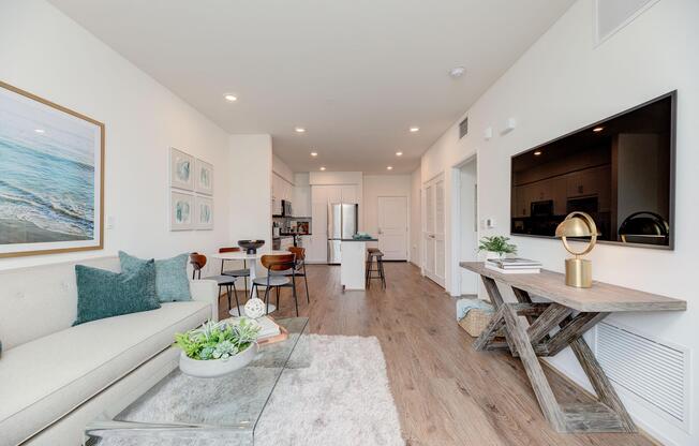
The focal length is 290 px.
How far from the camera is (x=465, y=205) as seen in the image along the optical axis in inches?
182

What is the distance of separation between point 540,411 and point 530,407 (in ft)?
0.18

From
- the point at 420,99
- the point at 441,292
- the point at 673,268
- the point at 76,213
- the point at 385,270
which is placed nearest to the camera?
the point at 673,268

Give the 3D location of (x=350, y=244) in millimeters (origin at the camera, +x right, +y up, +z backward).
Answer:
(10, -390, -5070)

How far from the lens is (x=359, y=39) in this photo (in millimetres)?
2416

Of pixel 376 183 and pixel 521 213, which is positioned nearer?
pixel 521 213

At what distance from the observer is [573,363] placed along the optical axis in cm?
210

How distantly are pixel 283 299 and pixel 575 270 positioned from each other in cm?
361

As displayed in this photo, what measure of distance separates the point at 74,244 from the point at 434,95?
3.82 metres

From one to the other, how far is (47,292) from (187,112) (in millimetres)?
2663

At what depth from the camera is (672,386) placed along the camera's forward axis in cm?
143

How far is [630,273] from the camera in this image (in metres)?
1.63

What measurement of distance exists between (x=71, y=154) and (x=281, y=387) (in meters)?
2.36

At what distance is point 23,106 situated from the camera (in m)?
1.88

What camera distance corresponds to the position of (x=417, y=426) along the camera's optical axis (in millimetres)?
1618

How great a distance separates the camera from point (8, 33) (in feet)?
5.96

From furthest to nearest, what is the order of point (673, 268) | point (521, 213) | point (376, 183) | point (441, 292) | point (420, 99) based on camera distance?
point (376, 183), point (441, 292), point (420, 99), point (521, 213), point (673, 268)

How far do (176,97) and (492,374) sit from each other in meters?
4.38

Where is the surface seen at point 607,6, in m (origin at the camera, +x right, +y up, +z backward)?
(1.60, 1.34, -1.78)

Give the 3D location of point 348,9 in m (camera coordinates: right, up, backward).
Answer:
(0.00, 1.56, -2.08)

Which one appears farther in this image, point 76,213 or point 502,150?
point 502,150

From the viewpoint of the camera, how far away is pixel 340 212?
7.89m

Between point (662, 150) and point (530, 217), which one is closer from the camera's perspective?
point (662, 150)
